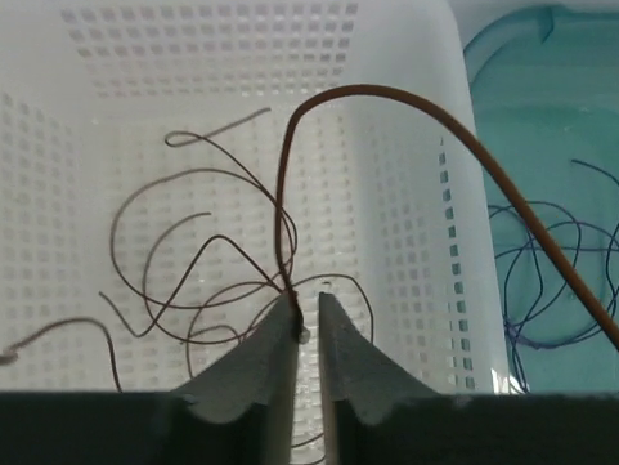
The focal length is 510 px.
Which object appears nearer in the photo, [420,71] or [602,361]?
[420,71]

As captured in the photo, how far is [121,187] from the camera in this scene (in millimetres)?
344

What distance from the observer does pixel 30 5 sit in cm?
26.3

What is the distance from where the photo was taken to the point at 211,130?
35.5cm

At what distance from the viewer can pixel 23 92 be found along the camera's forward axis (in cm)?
28.2

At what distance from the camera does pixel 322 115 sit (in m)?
0.363

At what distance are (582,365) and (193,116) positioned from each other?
337 mm

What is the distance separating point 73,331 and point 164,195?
10.5 cm

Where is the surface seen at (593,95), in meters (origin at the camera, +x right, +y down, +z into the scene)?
(0.217, -0.104, 0.384)

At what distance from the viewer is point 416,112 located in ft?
0.970

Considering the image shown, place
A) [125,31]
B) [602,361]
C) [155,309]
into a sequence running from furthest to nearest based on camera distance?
[602,361], [155,309], [125,31]

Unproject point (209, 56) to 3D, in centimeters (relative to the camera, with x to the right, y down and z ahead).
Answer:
(-6.2, -10.8, 31.3)

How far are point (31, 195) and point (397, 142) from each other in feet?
0.715

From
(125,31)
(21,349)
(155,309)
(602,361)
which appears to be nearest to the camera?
(21,349)

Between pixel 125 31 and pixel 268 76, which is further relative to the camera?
pixel 268 76

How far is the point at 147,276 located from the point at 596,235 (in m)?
0.334

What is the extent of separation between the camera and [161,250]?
0.341 m

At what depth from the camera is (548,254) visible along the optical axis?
374mm

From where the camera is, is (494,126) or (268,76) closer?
(268,76)

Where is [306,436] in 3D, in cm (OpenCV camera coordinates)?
(-0.2, 13.7, 33.7)

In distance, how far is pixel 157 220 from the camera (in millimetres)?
344

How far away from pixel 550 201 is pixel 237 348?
0.348 metres

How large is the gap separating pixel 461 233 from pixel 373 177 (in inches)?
3.47
